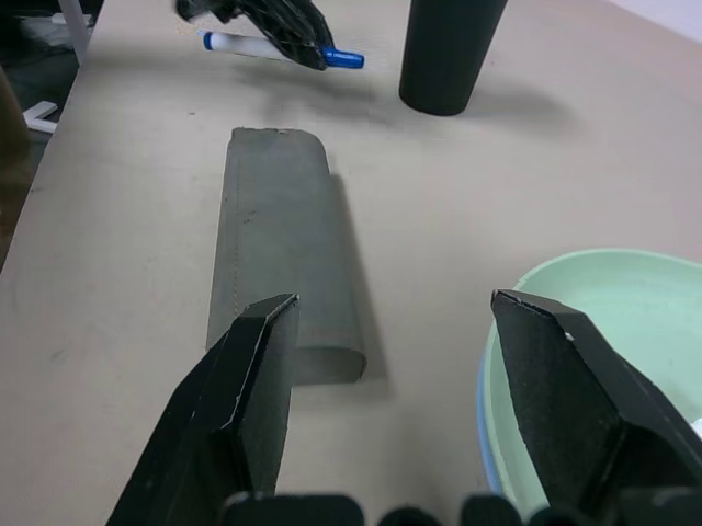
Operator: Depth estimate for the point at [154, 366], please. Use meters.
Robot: Depth: 0.168m.
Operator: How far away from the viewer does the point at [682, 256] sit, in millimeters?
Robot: The camera is 265mm from the point at [682, 256].
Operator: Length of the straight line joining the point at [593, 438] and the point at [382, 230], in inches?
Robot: 7.2in
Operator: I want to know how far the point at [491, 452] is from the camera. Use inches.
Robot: It's roughly 4.7in from the lens.
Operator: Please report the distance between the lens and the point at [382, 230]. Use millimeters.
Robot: About 242mm.
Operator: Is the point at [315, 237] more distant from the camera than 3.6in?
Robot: Yes.
